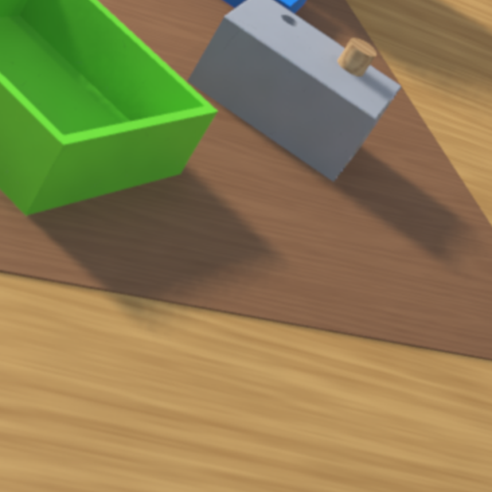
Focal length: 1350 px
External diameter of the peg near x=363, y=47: 1.3 centimeters
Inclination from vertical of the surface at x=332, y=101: 1°
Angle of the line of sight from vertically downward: 60°
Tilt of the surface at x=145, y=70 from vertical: 0°
